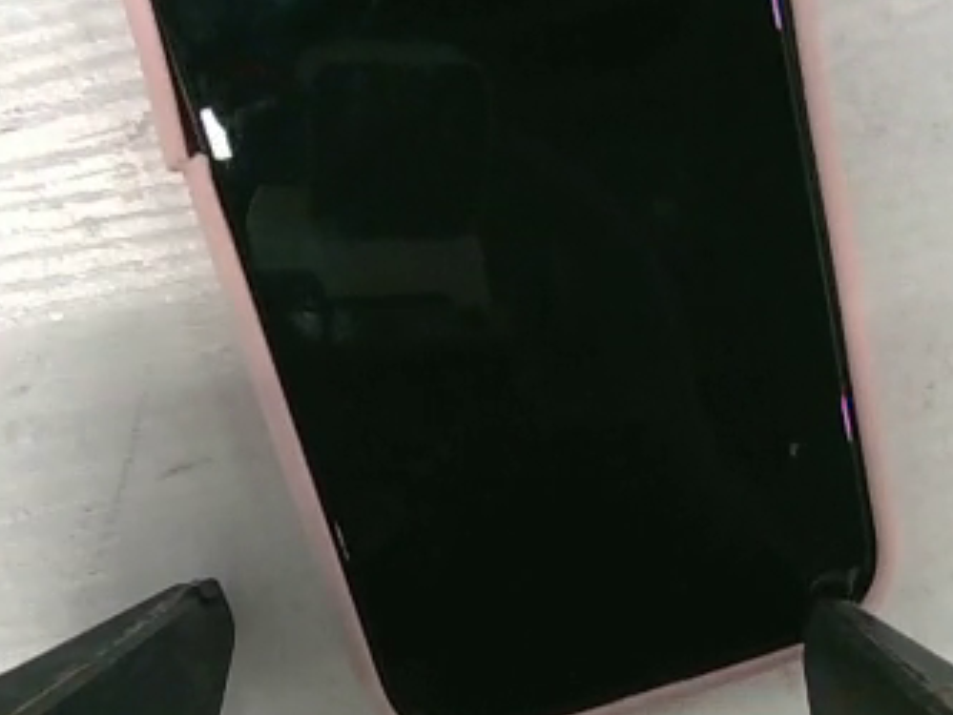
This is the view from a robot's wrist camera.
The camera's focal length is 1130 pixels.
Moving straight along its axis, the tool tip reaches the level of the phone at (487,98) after 42 mm.
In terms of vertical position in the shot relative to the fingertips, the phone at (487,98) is further up.
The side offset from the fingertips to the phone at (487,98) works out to 3 mm left.
